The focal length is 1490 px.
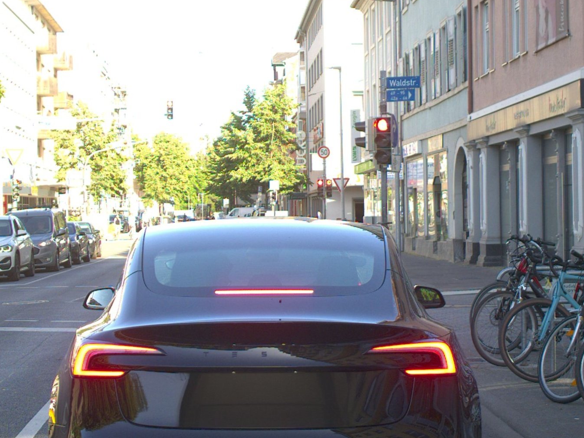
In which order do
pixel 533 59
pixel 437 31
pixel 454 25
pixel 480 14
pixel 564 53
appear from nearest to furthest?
pixel 564 53 → pixel 533 59 → pixel 480 14 → pixel 454 25 → pixel 437 31

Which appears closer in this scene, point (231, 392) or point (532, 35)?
point (231, 392)

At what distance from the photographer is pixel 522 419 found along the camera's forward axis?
34.9 ft

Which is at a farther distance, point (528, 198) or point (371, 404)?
point (528, 198)

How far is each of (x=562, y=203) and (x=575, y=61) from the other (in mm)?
4207

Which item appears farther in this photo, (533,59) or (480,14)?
(480,14)

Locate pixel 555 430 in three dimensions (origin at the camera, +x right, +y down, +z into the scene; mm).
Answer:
(1775, 1416, 10074)

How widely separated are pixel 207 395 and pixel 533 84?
93.2ft

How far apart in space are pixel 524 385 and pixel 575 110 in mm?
17141

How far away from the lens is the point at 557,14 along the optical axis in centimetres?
3050

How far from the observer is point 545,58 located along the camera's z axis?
31.9m

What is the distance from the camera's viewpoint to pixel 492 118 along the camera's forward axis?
125 feet

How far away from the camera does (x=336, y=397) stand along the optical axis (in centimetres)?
559

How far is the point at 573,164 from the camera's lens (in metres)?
30.2

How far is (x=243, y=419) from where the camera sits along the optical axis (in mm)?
5681

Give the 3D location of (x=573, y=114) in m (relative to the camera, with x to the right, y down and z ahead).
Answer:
(5.49, -2.01, 29.17)

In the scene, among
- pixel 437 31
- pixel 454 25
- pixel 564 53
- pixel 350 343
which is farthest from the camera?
pixel 437 31

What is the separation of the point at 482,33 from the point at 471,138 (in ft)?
12.2

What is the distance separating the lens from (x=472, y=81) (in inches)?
1659

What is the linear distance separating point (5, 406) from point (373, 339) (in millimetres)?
6344

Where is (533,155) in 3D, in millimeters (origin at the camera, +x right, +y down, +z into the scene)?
(5285, -1388, 32743)

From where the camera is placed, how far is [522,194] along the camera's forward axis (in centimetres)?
3514

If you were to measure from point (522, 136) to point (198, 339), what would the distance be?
29.5m
